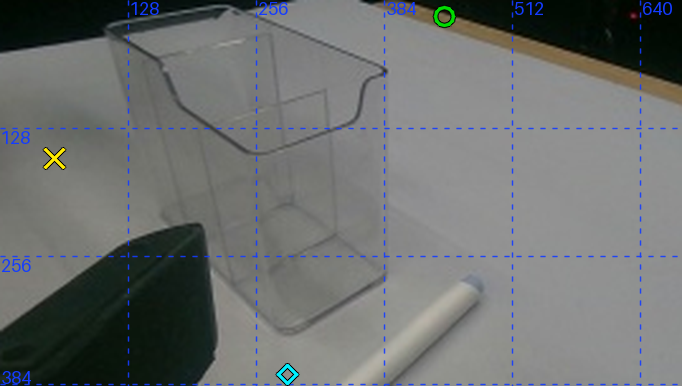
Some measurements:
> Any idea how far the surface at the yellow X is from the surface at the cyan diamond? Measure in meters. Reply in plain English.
approx 0.24 metres
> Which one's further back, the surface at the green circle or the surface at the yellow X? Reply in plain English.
I think the surface at the green circle.
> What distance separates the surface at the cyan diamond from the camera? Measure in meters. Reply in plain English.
Looks like 0.22 metres.
